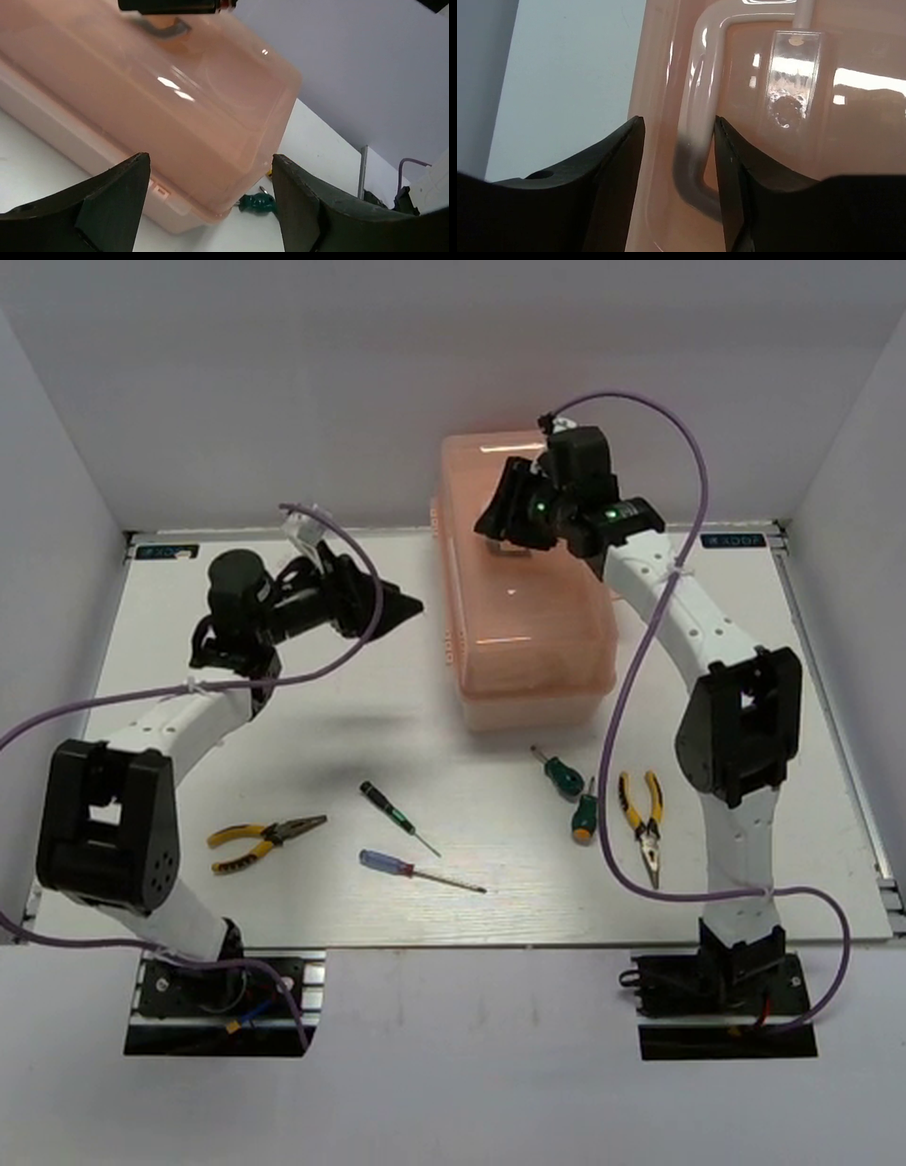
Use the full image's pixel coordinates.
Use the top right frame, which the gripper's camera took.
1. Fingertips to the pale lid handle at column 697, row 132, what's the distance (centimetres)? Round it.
Around 1 cm.
